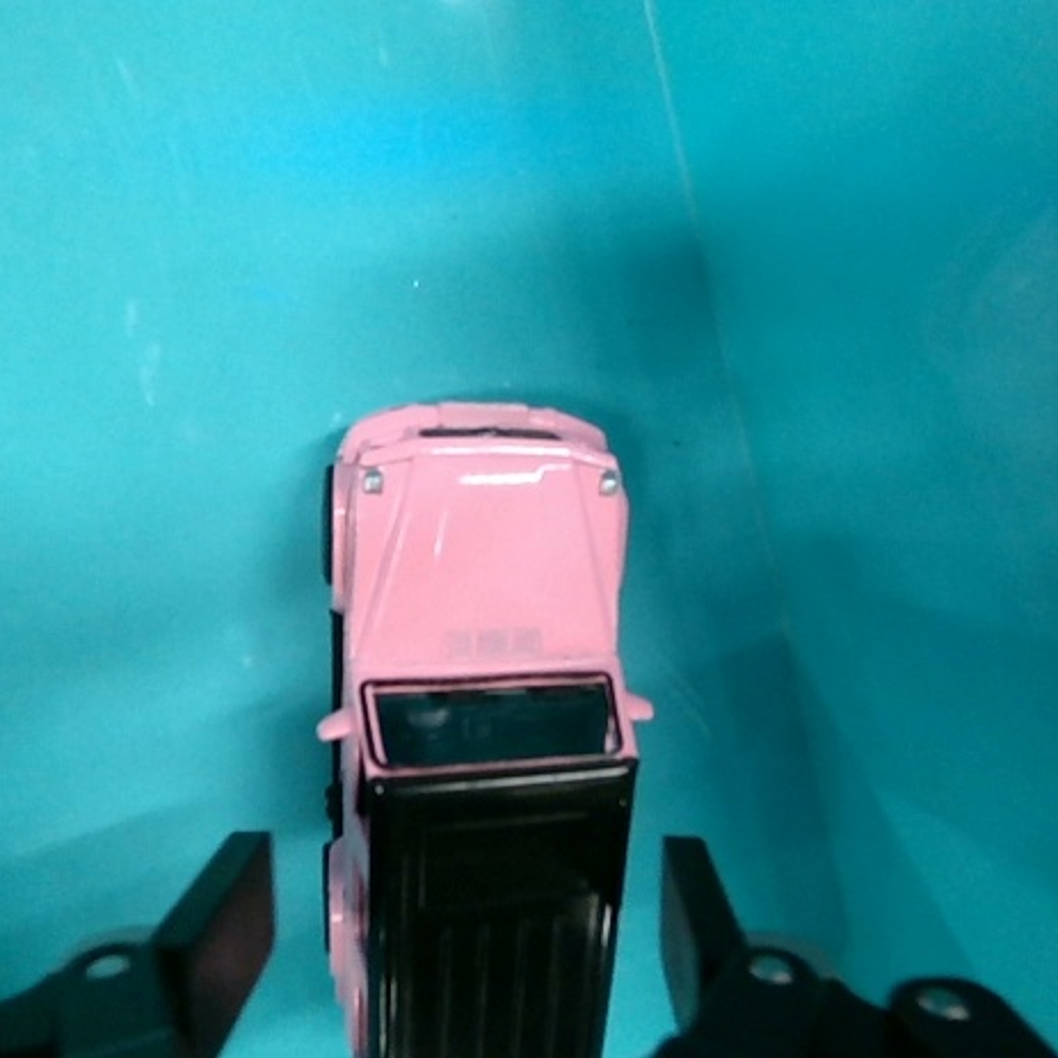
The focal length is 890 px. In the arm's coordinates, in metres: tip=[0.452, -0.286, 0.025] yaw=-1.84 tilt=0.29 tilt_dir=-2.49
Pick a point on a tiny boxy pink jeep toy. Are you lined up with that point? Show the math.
Tiny boxy pink jeep toy: at (476, 684)
Spot straight below the gripper: (473, 873)
Error right in the image ≈ 0.000 m
Error up in the image ≈ 0.046 m
Image right, in the arm's axes = (cos(yaw), sin(yaw)) = (cos(-1.84), sin(-1.84)) = (-0.266, -0.964)
Image up, in the arm's axes = (-sin(yaw), cos(yaw)) = (0.964, -0.266)
Move = error right × image right + error up × image up = 0.000 × (-0.266, -0.964) + 0.046 × (0.964, -0.266) = (0.044, -0.012) m
Target = tip + move = (0.452, -0.286) + (0.044, -0.012) = (0.496, -0.298) m
Distance to move = √(0.044² + (-0.012)²) = 0.046 m
Lined up (within 0.02 m)? 0.046 ≥ 0.02, so no
